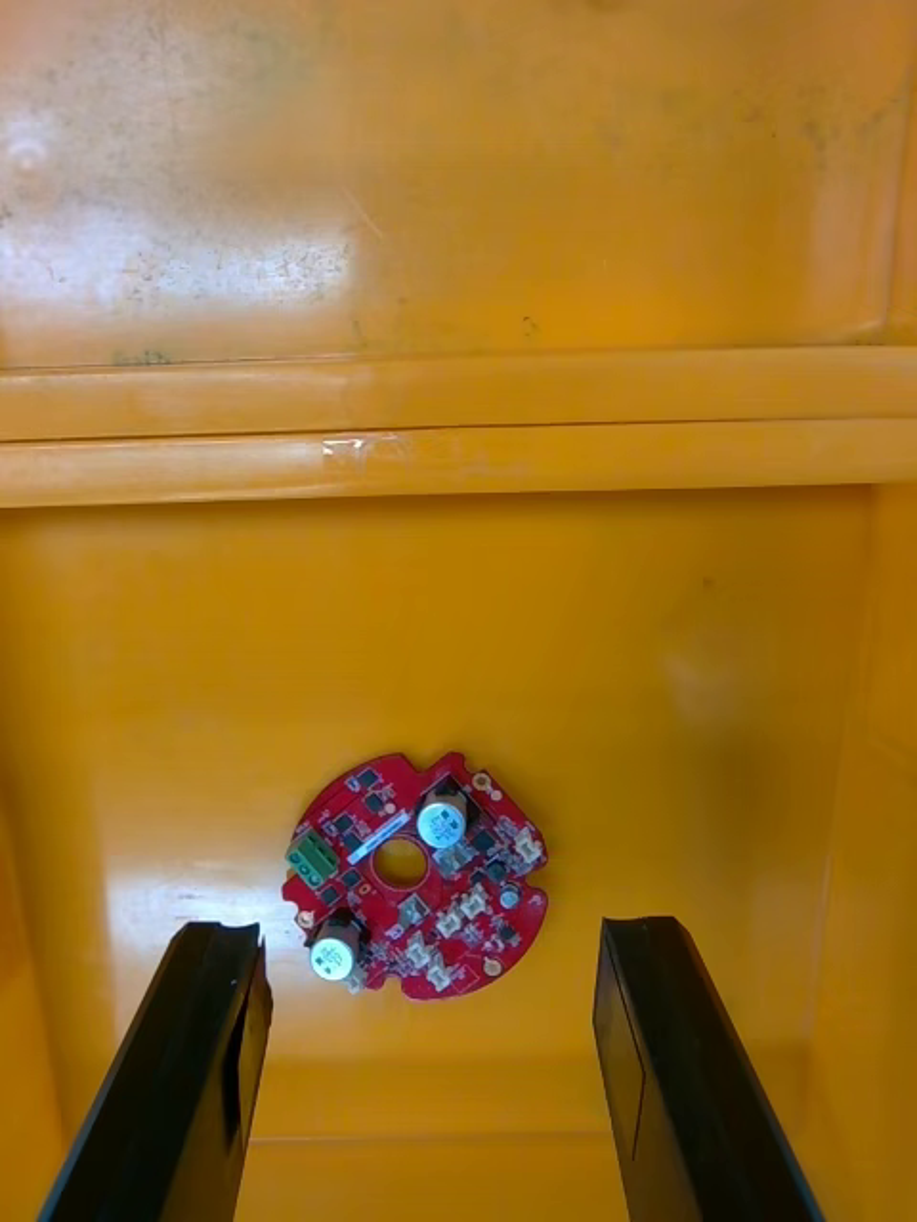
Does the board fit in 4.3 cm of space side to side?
nope
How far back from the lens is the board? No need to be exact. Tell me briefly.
The camera depth at the board is 27 cm.
